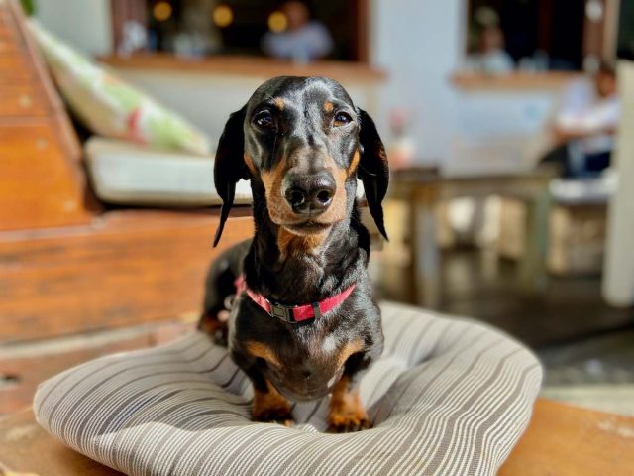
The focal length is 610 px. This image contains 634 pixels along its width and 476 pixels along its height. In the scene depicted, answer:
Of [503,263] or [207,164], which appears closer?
[207,164]

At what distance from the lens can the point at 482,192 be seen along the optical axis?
7.50 feet

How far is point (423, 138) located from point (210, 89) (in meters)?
1.25

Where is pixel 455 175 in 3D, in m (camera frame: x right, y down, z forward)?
(0.52, -0.24, 2.30)

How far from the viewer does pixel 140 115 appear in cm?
142

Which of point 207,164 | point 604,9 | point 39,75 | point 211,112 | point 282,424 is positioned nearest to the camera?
point 282,424

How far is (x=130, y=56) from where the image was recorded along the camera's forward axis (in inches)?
115

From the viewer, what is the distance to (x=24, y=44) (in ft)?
4.02

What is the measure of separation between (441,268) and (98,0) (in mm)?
2009

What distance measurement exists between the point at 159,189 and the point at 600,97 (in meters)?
3.20

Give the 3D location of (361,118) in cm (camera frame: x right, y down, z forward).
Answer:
(4, -12, 62)

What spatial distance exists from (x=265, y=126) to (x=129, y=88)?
1044mm

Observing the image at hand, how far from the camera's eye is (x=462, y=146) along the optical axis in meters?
3.74

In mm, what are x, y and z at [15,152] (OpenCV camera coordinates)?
(-604, -172, 1230)

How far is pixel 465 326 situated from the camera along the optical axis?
39.2 inches

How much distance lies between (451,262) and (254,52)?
333 centimetres

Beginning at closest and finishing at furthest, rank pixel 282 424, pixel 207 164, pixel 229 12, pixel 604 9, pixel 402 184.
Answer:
1. pixel 282 424
2. pixel 207 164
3. pixel 402 184
4. pixel 604 9
5. pixel 229 12

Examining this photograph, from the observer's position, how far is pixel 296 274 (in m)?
0.62

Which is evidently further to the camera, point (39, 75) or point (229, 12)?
point (229, 12)

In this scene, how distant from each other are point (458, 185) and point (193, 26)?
371 cm

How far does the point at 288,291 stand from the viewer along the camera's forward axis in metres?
0.62

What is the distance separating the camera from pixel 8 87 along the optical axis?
1217mm

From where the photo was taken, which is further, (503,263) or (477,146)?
(477,146)
